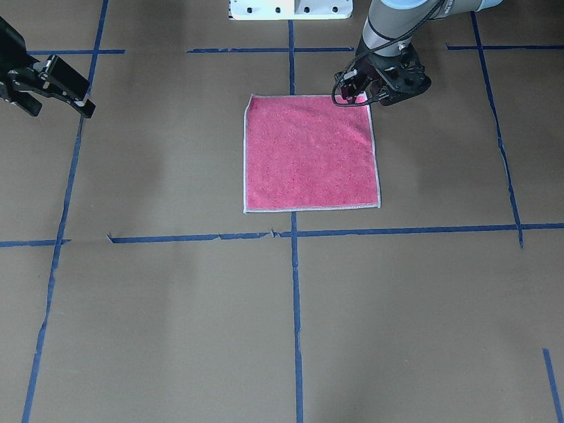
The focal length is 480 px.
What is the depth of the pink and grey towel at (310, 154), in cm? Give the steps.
Actual size ≈ 24.9 cm
Edges: (243, 154), (377, 154)
Size in pixels = 377 - 243 = 134 px
Depth = focal length × actual size / size in pixels = 480 × 24.9 / 134 = 89.2 cm
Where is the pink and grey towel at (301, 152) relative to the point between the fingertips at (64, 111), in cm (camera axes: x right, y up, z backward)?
31.7, -4.6, -22.8
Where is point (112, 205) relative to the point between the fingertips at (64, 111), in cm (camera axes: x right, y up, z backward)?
-1.3, -14.2, -17.7
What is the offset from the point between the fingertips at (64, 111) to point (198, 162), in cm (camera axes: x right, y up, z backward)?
12.7, -6.5, -21.7
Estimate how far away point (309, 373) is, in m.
0.74
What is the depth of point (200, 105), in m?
0.93
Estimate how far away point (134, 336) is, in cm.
75.6
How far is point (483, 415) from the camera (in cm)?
73.0
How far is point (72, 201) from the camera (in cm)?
84.3
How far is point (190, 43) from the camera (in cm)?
99.1
